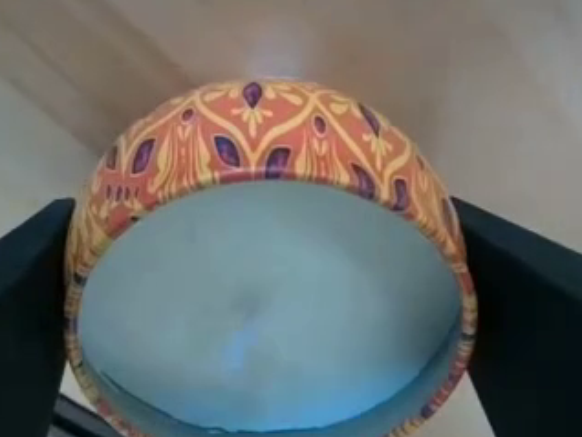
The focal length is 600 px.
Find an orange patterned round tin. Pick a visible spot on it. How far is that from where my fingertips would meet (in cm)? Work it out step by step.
Where the fingertips would meet: at (268, 237), depth ≈ 10.9 cm
Orange patterned round tin: at (268, 260), depth ≈ 9.0 cm
Forward = object depth − fingertip depth = 9.0 − 10.9 = -1.9 cm
Right of the fingertips ≈ -0.2 cm
Down from the fingertips ≈ 0.0 cm
Total distance = √(forward² + right² + down²) = √((-1.9)² + (-0.2)² + 0.0²) = 1.9 cm
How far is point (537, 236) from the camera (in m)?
0.086
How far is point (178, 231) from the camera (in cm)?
8.8
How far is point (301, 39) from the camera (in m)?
0.103
